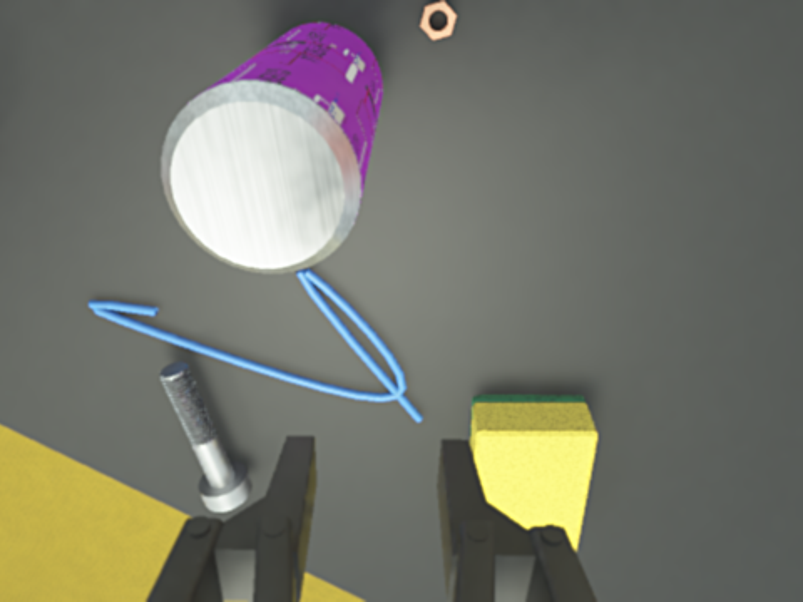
the bolt up/down offset (gripper frame) (centimetres; count up as positive): -16.7
remaining stroke from fingertips to the spot at pixel <276, 355> (centimetres): 17.3
vertical aim offset for the nut, gripper frame (centimetres; count up as positive): +8.2
move to the can in tool frame (centimetres; positive means right and up and forward): (-2.5, +6.7, +4.0)
L/R of the spot at pixel <276, 355> w.r.t. gripper: left
lateral correction for the nut (centimetres; count right as positive): +2.7
end effector tip to the sponge distance (centimetres): 20.5
the bolt L-R distance from jaws (centimetres; use signs: + is right): -9.8
